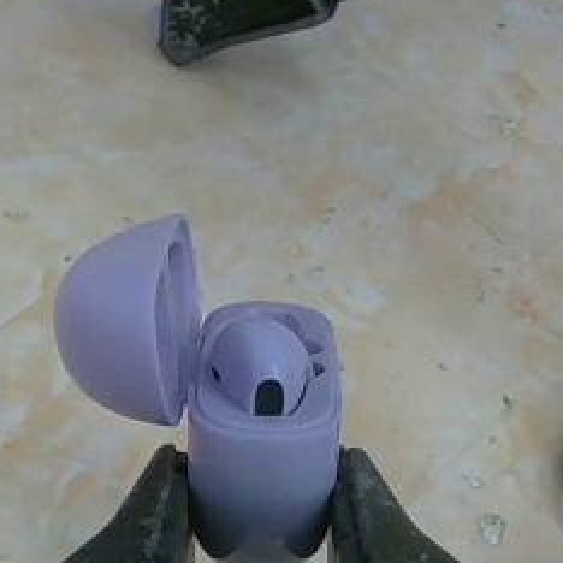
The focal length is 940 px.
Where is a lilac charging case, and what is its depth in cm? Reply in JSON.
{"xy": [253, 376], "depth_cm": 11.7}
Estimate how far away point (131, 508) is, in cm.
11.7
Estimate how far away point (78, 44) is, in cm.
35.3
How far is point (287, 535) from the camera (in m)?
0.122
